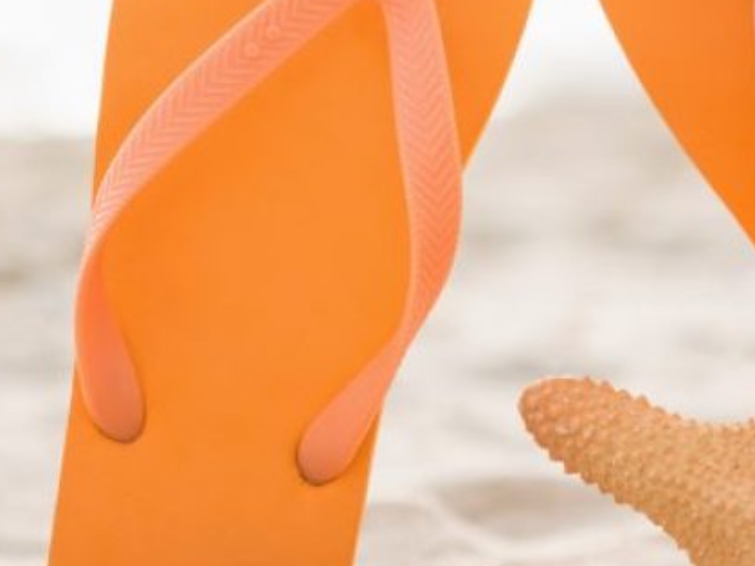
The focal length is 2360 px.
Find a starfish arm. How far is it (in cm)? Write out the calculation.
Location: (627, 447)
Endpoints: (523, 393), (705, 485)
Span in the image = sqrt((705 - 523)^2 + (485 - 393)^2) = 204 px
True span: about 4.7 cm
Distance = focal length * true span / span in the image = 2360 * 4.7 / 204 = 54.4 cm
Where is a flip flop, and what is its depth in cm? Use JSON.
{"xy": [287, 155], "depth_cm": 66.2}
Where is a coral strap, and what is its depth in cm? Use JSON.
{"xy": [233, 83], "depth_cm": 61.9}
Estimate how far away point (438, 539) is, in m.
0.789
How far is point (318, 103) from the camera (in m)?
0.662
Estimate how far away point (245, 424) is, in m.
0.648
